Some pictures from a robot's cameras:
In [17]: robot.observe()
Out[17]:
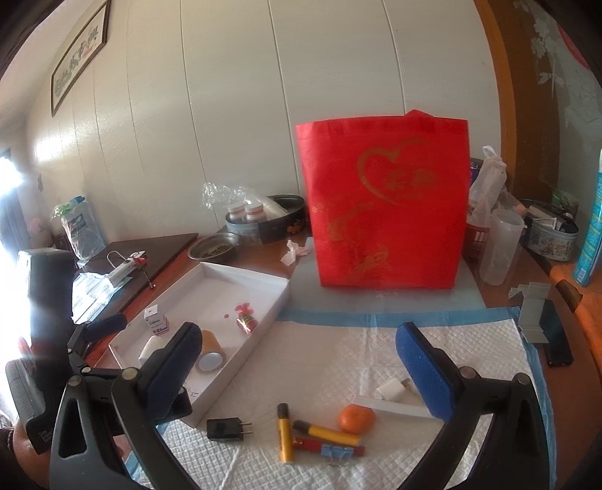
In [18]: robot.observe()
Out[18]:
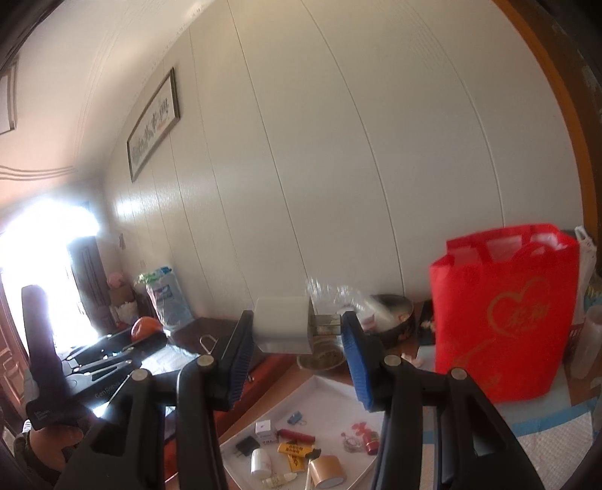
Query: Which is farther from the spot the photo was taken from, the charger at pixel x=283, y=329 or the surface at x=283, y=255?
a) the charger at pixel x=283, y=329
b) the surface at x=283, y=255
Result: b
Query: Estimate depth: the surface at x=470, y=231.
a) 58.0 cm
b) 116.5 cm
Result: a
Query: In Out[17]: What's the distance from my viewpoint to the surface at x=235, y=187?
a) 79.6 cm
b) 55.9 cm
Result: a
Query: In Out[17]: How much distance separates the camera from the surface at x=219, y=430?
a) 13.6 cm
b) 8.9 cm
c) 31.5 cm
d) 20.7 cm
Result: d
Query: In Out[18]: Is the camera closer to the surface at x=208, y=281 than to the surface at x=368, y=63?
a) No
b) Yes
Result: a
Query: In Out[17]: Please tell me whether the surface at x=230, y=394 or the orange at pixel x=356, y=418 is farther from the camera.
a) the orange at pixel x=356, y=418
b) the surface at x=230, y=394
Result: b
